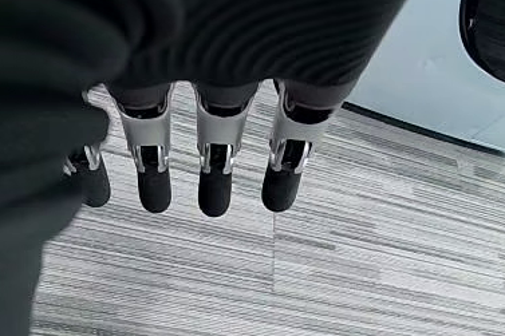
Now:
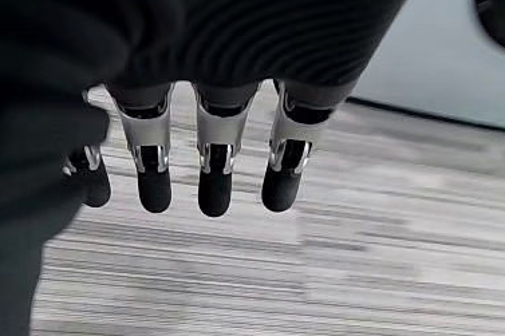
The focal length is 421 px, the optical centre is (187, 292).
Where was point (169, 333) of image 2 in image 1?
[136, 312]
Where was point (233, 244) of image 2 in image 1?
[209, 231]
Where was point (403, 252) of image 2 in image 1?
[367, 253]
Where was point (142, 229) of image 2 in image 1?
[117, 205]
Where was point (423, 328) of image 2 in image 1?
[377, 327]
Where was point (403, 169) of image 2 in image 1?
[377, 173]
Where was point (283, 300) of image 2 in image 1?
[249, 289]
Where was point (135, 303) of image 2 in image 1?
[104, 278]
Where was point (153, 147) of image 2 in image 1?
on the gripper
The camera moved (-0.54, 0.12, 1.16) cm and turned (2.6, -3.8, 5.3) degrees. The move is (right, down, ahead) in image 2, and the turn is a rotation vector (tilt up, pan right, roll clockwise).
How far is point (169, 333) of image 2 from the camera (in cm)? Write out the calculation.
Match in image 1: (136, 312)
Lens distortion: small
With the camera's turn undone = (136, 312) rotated by (-2.6, 3.8, -5.3) degrees = (167, 334)
Shift in x = 167 - 169 = -2 px, too small to triangulate
Depth by eye ≈ 63.5 cm
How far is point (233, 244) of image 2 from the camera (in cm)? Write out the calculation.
Match in image 1: (209, 231)
Lens distortion: small
With the camera's turn undone = (209, 231) rotated by (-2.6, 3.8, -5.3) degrees = (232, 247)
Shift in y = 247 - 244 = 3 px, too small to triangulate
Depth by eye ≈ 70.7 cm
